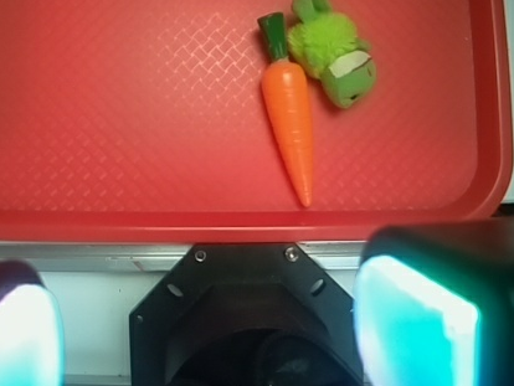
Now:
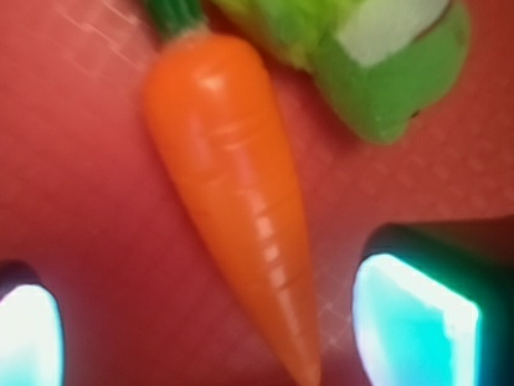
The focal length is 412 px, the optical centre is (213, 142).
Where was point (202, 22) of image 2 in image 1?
[286, 57]
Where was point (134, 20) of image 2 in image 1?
[260, 54]
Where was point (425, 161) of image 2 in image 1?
[367, 128]
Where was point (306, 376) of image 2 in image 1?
[304, 196]
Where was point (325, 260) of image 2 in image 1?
[319, 160]
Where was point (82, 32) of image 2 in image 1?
[240, 56]
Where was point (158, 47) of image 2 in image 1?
[268, 64]
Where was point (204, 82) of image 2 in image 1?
[283, 75]
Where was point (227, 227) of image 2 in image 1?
[284, 127]
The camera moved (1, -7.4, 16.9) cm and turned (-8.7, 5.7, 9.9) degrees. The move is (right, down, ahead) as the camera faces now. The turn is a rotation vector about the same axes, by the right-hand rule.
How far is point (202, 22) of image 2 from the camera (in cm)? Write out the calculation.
Match in image 1: (286, 57)
Lens distortion: small
With the camera's turn undone = (286, 57) rotated by (8.7, -5.7, -9.9) degrees = (225, -18)
Shift in y = -18 - 22 = -40 px
Pixels from centre = -18 - 142 = -160 px
Depth = (focal length * move down - pixels from centre * move ahead) / shift = (412 * (-7.4) - (-160) * 16.9) / (-40) = (-3048.8 - (-2704)) / (-40) = -344.8 / (-40) = 8.6 cm
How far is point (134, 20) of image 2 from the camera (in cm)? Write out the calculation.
Match in image 1: (260, 54)
Lens distortion: small
With the camera's turn undone = (260, 54) rotated by (8.7, -5.7, -9.9) degrees = (198, -17)
Shift in x = 198 - 134 = 64 px
Pixels from centre = 198 - 213 = -15 px
Depth = (focal length * move right - pixels from centre * move ahead) / shift = (412 * 1 - (-15) * 16.9) / 64 = (412 - (-253.5)) / 64 = 665.5 / 64 = 10.4 cm
